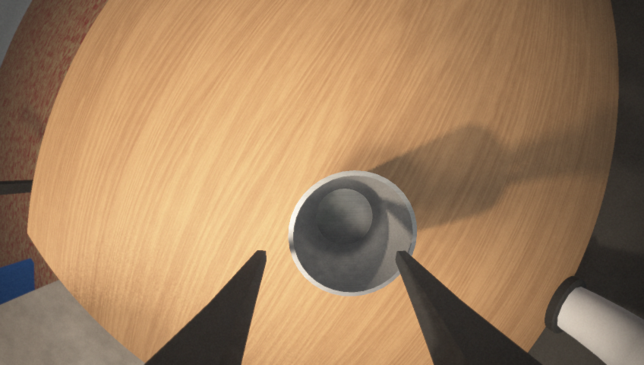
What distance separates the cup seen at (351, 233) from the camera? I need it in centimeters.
23 cm
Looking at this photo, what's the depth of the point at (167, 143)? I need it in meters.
0.23 m
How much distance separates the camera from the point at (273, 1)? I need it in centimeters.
22 cm
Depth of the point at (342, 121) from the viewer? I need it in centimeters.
23 cm
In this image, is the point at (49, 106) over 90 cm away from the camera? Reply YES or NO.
YES
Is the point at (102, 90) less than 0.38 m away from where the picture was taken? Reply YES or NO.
YES
